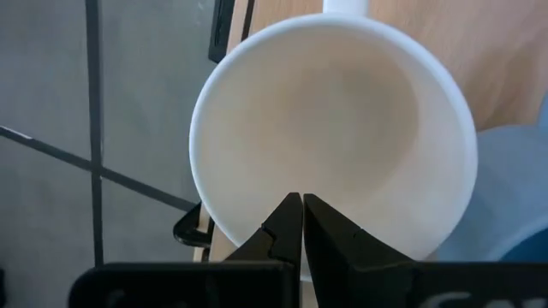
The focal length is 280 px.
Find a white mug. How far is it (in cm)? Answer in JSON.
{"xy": [333, 128], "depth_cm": 13.8}
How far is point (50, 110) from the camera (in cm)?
158.0
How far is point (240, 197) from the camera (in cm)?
11.8
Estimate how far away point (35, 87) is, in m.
1.560
